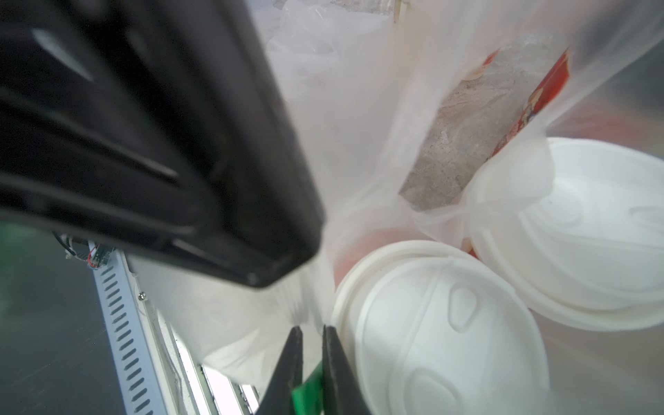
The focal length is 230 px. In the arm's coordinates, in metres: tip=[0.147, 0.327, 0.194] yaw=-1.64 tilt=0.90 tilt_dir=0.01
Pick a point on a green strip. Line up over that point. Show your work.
Green strip: pixel (305, 392)
Spot straight below the gripper: (335, 328)
Error right in the image ≈ 0.000 m
Error up in the image ≈ -0.010 m
Image right, in the arm's axes = (cos(yaw), sin(yaw)) = (cos(-1.64), sin(-1.64)) = (-0.069, -0.998)
Image up, in the arm's axes = (-sin(yaw), cos(yaw)) = (0.998, -0.069)
Move = error right × image right + error up × image up = 0.000 × (-0.069, -0.998) + (-0.010) × (0.998, -0.069) = (-0.010, 0.001) m
Target = tip + move = (0.147, 0.327) + (-0.010, 0.001) = (0.137, 0.328) m
Distance to move = √((-0.010)² + 0.001²) = 0.010 m
Lined up before the move (within 0.02 m)? 0.010 < 0.02, so yes
